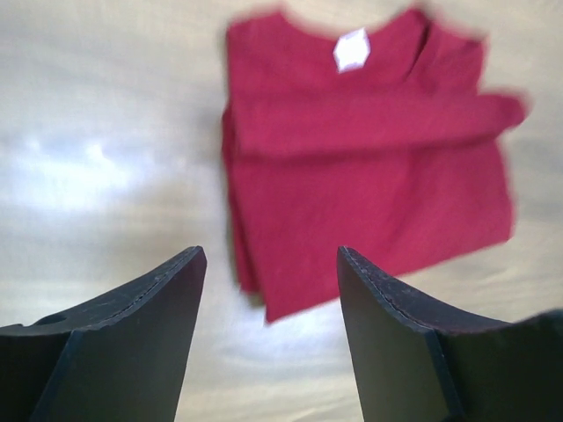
In the left-right direction, how far is the label at column 353, row 50 from the fingers in mm?
right: 67
Determine if the end effector, advanced 380 millimetres along its pointing direction, would still be short of the red shirt at column 374, row 158. Return a boolean.
False
Could you tell me how far to the left or right the red shirt at column 374, row 158 is from the fingers in mm?
right: 87
Would a 390 millimetres advance of the TCP along its approach vector fall short of the label at column 353, row 50? Return a boolean.
False
